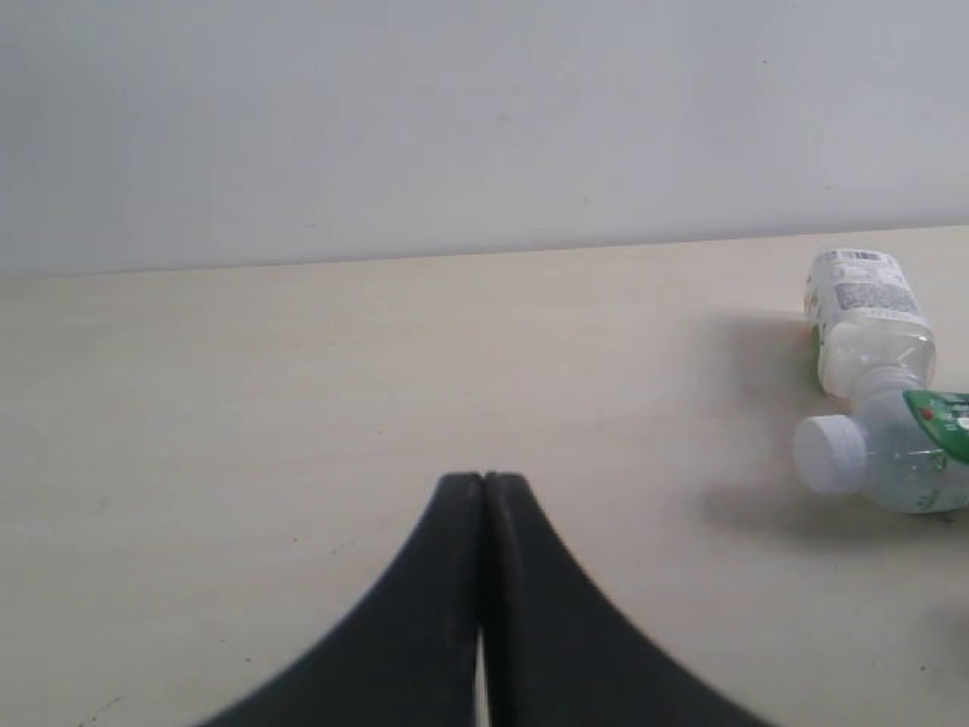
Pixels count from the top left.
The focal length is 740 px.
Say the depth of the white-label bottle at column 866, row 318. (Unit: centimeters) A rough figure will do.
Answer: 47 cm or so.
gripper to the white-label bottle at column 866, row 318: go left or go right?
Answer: From what I can see, right.
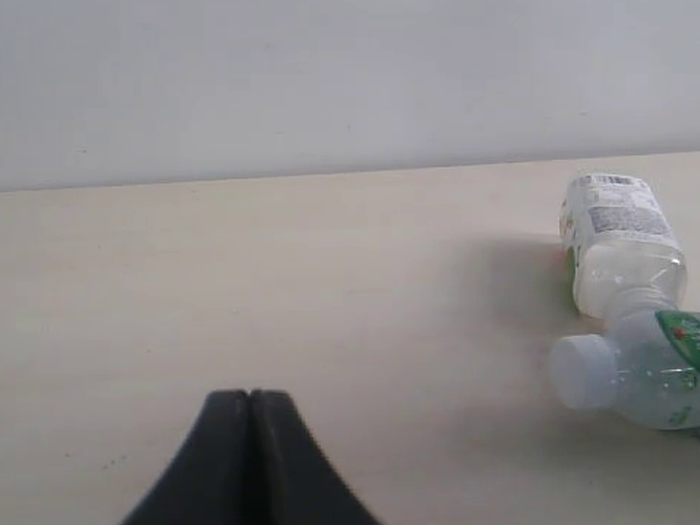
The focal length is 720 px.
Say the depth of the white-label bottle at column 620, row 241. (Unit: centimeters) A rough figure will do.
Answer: 47 cm or so.
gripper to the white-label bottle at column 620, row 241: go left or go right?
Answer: From what I can see, right.
